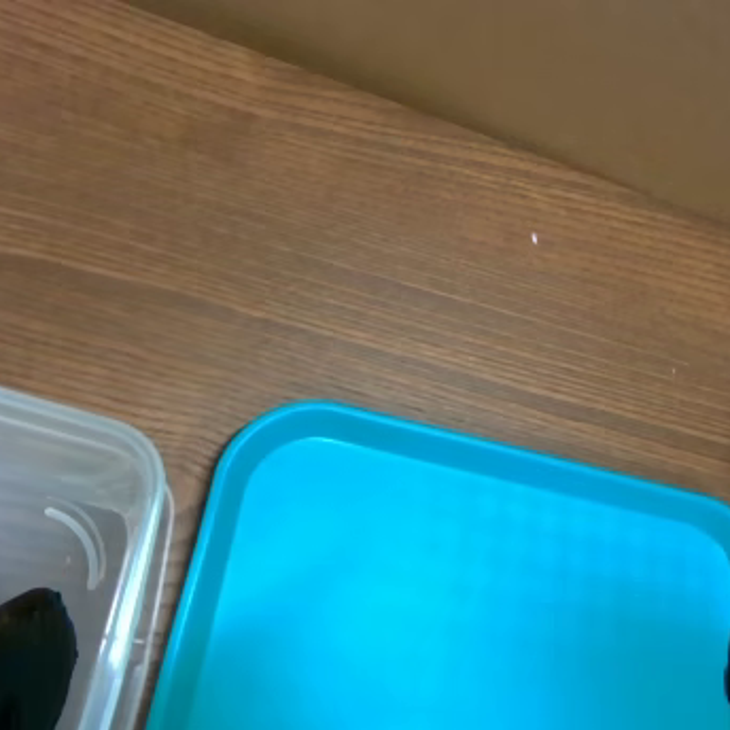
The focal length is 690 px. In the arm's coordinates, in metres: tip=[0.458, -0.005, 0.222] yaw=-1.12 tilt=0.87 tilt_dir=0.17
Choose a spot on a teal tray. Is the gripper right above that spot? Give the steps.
Teal tray: pixel (459, 603)
Spot straight below the gripper: (236, 641)
Error right in the image: about 0.104 m
Error up in the image: about 0.019 m
Image right, in the arm's axes = (cos(yaw), sin(yaw)) = (cos(-1.12), sin(-1.12)) = (0.436, -0.900)
Image up, in the arm's axes = (-sin(yaw), cos(yaw)) = (0.900, 0.436)
Move = error right * image right + error up * image up = 0.104 * (0.436, -0.900) + 0.019 * (0.900, 0.436) = (0.062, -0.085) m
Goal = tip + move = (0.458, -0.005) + (0.062, -0.085) = (0.520, -0.090) m
Length of the move = sqrt(0.062^2 + (-0.085)^2) = 0.105 m
Lined up (within 0.02 m)? 0.105 >= 0.02, so no
